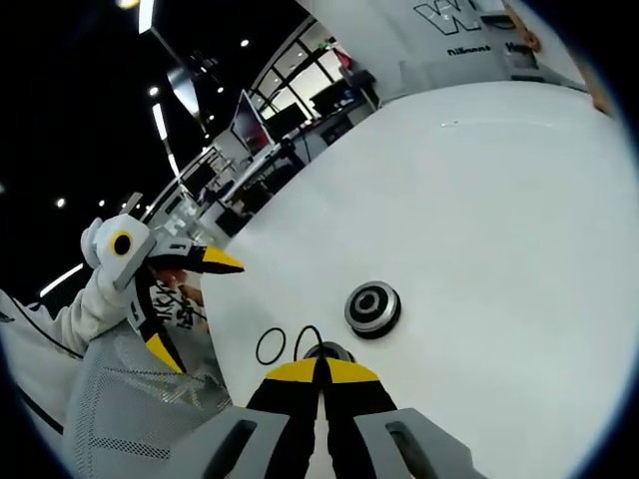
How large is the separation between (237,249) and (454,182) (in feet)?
1.530

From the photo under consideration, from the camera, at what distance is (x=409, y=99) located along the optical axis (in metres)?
0.691

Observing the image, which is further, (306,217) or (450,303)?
(306,217)

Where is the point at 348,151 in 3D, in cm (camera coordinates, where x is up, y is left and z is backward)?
(28.2, -7.2, -52.1)

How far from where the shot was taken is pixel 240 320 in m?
0.269

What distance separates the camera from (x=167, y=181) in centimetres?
384.5

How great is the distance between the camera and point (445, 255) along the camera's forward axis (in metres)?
0.156

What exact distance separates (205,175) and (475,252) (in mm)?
3627

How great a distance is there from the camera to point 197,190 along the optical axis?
2.871 metres

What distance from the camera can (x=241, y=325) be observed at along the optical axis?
0.849ft

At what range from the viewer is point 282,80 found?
9.577ft

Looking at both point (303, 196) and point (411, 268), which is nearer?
point (411, 268)

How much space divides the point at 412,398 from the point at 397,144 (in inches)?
17.10

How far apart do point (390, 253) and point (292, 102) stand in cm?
432.6

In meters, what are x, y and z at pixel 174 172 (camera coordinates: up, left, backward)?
(1.965, 3.492, -3.819)

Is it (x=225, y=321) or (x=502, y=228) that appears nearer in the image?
(x=502, y=228)

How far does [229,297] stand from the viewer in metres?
0.337

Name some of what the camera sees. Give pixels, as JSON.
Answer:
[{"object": "black rubber ring", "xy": [305, 332]}]
